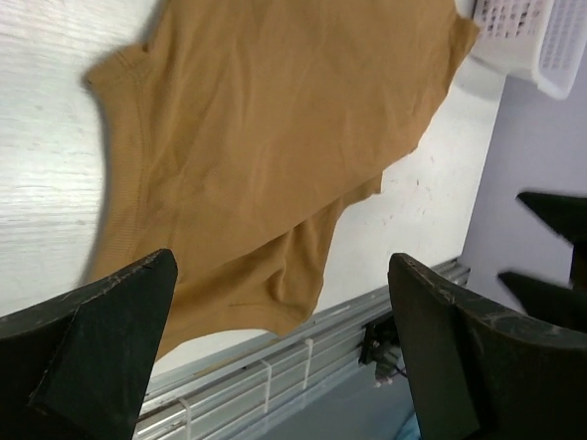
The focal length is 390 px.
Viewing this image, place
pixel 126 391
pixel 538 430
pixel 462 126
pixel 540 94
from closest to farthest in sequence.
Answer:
pixel 538 430
pixel 126 391
pixel 462 126
pixel 540 94

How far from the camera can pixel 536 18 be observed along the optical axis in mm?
455

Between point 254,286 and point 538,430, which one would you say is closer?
point 538,430

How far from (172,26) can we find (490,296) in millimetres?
812

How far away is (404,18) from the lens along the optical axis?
0.418 metres

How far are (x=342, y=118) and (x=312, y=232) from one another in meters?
0.117

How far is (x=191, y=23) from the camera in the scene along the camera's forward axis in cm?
24.8

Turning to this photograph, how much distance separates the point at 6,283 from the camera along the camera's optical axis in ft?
0.702

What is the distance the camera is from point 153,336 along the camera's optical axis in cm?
13.1

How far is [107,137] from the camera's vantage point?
232mm

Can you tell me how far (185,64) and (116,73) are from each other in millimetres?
46

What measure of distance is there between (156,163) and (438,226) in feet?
1.724

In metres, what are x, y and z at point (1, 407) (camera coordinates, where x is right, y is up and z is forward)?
(-0.049, -0.032, 0.065)

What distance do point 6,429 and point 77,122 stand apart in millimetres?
187

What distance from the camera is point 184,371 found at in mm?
333

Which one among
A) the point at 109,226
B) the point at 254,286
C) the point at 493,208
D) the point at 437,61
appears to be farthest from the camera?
the point at 493,208

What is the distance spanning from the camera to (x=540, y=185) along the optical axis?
72.9 cm

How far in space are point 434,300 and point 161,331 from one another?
9.3cm

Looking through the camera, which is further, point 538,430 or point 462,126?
point 462,126

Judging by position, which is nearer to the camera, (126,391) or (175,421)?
(126,391)

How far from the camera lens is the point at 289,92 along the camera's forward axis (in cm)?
32.7

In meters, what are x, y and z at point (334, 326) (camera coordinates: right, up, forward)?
(0.054, -0.137, 0.507)

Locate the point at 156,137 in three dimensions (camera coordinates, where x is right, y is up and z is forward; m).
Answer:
(-0.089, 0.053, 0.253)
